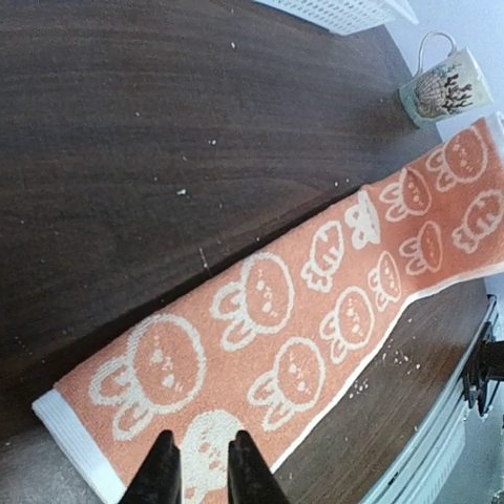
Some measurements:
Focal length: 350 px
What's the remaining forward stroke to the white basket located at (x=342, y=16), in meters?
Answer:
0.356 meters
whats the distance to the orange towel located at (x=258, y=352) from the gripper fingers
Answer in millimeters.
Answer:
117 millimeters
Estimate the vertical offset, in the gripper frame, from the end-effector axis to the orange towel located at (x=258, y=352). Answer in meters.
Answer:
0.047 meters down
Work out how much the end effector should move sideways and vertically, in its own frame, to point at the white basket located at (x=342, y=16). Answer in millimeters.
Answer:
163 millimeters right, 218 millimeters up
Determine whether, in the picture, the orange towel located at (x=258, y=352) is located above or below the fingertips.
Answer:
above
